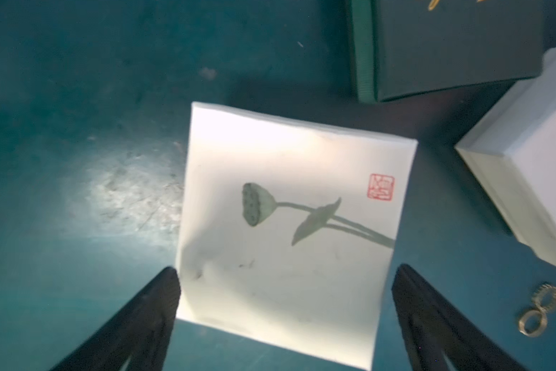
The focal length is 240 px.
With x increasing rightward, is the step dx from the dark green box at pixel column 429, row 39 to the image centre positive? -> no
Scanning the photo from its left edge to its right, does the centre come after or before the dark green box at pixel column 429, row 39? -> before
